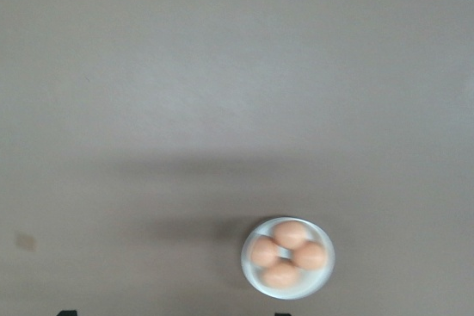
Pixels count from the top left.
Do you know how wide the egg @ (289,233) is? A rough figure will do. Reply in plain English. The real-world width of the egg @ (289,233) is close to 5 centimeters.
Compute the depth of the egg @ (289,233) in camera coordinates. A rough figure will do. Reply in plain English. The z-distance from the camera to the egg @ (289,233) is 45 centimeters.
